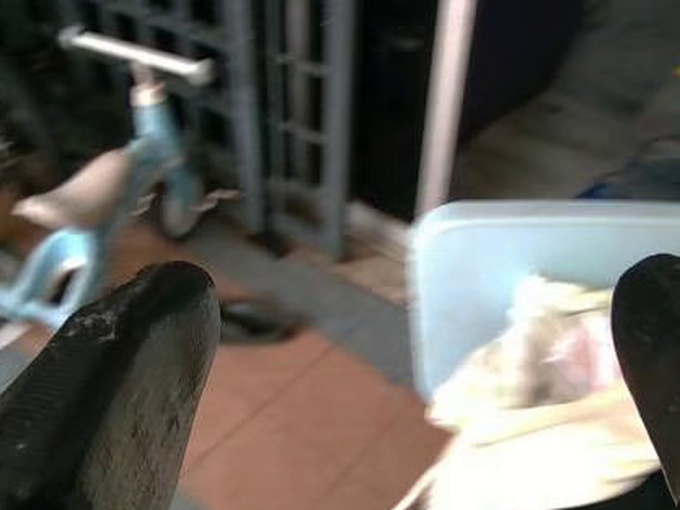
Give me the depth of the chair seen at x=503, y=243.
Answer:
About 48.0 cm from the camera.
does the point at x=584, y=326 exceed 20 cm in distance from the camera
Answer:
Yes.
Calculate the distance from the point at x=578, y=401 to the chair seen at x=503, y=243.
Answer:
About 15.0 cm.
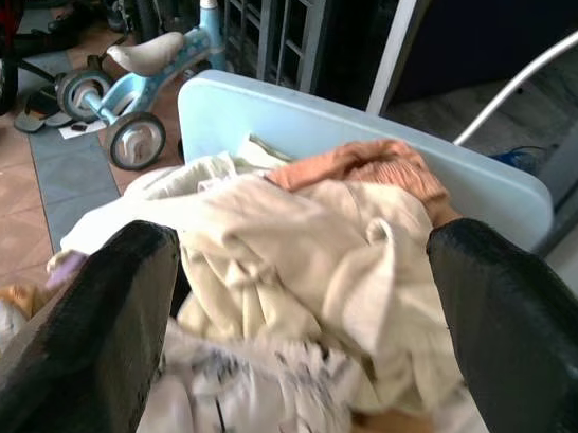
Give me the depth of the point at x=161, y=42.
Answer:
About 105.2 cm from the camera.
does the point at x=305, y=130 exceed 23 cm in distance from the camera
Answer:
Yes.
Calculate the distance from the point at x=305, y=130 to the cream clothes seen at x=299, y=246.
Answer:
About 19.4 cm.
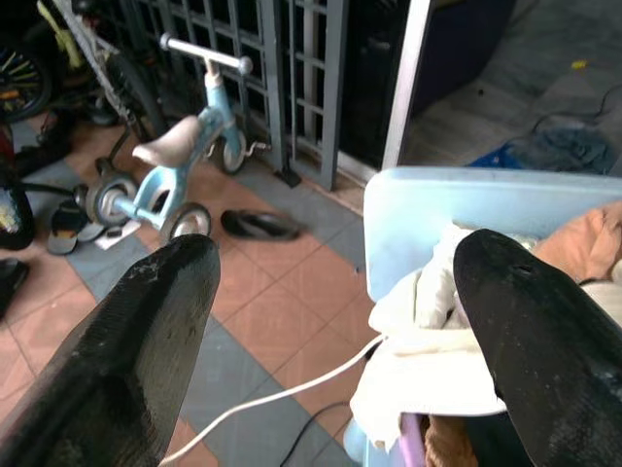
Give me the depth of the point at x=101, y=29.
Answer:
About 126.3 cm from the camera.
does the point at x=102, y=247 exceed 70 cm in distance from the camera
Answer:
Yes.
Calculate the distance from the point at x=285, y=199 to the point at x=492, y=365.
Answer:
About 119.3 cm.
